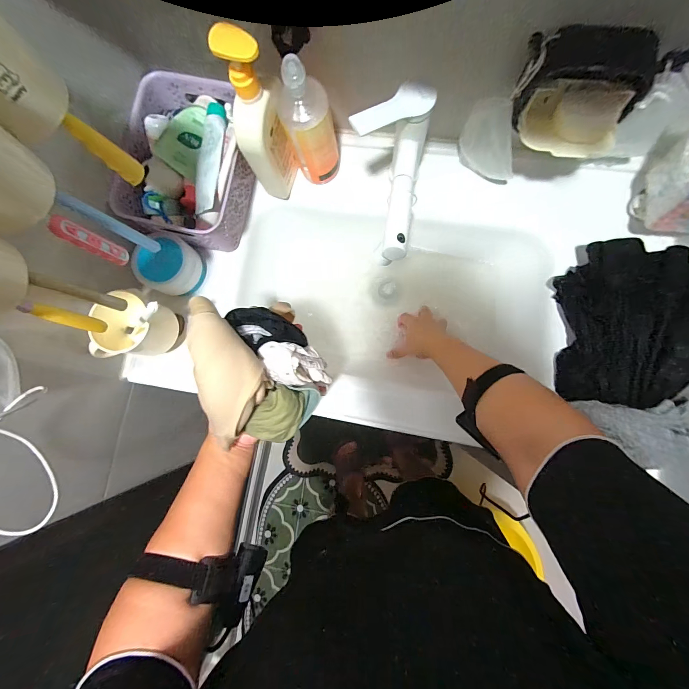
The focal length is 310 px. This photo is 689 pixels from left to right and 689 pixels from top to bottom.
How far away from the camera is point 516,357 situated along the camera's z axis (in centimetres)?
54.0

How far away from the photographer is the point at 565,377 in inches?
18.16

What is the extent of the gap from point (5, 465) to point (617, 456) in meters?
0.613

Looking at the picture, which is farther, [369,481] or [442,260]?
[369,481]

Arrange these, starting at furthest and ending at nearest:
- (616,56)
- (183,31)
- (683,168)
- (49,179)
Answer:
(183,31) > (683,168) > (616,56) > (49,179)

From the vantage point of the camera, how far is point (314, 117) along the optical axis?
418mm

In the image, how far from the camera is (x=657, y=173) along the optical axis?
16.70 inches

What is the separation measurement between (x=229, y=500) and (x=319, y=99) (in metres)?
0.505

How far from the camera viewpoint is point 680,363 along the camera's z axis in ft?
1.246

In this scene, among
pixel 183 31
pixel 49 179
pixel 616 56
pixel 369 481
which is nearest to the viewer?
pixel 49 179

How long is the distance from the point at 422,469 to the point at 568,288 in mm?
983

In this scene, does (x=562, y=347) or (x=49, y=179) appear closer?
(x=49, y=179)

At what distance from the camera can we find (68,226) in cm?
27.6

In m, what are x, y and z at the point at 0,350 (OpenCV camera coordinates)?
(-0.365, 0.006, 0.332)

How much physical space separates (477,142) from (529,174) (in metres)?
0.122

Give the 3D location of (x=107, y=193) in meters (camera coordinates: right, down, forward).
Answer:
(-0.327, -0.207, 0.431)

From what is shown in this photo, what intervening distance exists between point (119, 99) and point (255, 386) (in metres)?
0.487

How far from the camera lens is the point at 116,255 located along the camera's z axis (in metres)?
0.329

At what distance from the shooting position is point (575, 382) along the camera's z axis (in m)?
0.448

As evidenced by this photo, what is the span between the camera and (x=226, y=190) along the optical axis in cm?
45.2

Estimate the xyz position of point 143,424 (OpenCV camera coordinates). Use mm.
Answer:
(-376, 149, 586)

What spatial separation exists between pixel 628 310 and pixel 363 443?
1.025m
